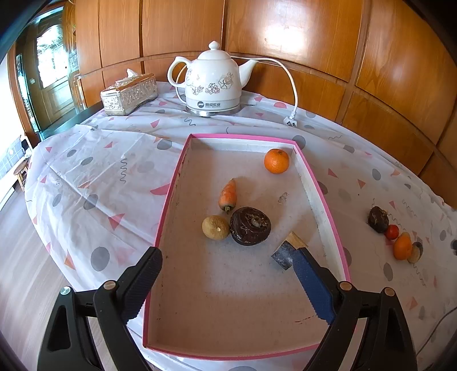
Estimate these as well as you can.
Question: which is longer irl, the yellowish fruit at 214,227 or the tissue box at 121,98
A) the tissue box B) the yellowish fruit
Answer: A

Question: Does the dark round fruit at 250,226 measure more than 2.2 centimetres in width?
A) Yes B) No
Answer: A

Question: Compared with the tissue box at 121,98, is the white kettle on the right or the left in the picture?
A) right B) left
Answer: A

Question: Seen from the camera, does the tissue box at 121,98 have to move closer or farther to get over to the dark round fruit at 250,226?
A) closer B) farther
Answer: A

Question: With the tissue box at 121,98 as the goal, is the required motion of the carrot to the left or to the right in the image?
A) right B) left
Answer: B

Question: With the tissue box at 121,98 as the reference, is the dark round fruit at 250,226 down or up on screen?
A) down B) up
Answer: A

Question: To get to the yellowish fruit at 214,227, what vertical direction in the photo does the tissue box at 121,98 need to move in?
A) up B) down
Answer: B

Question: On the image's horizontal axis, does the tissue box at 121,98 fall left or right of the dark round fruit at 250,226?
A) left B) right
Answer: A

